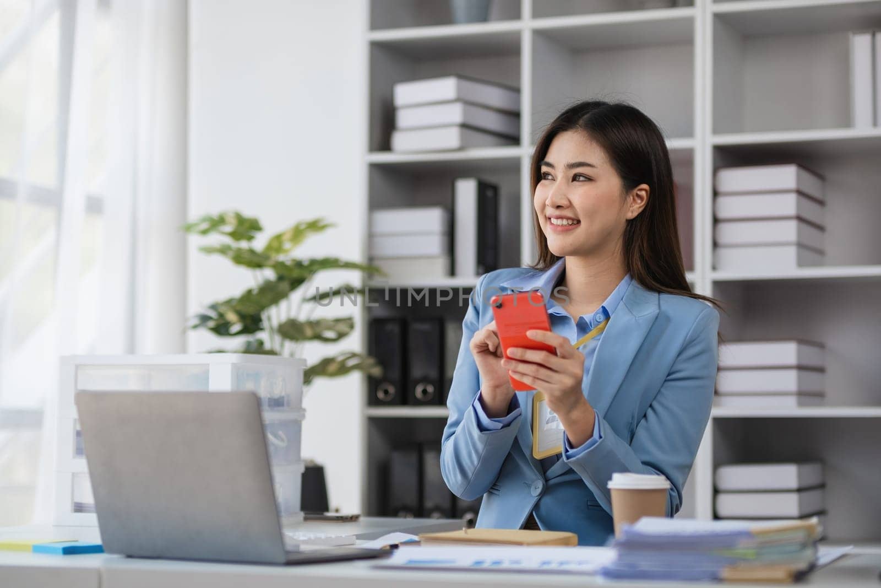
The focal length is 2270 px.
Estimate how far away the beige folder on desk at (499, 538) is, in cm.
489.7
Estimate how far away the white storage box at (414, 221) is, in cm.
797.7
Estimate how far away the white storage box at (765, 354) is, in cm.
760.1
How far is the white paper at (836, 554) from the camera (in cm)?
467.8
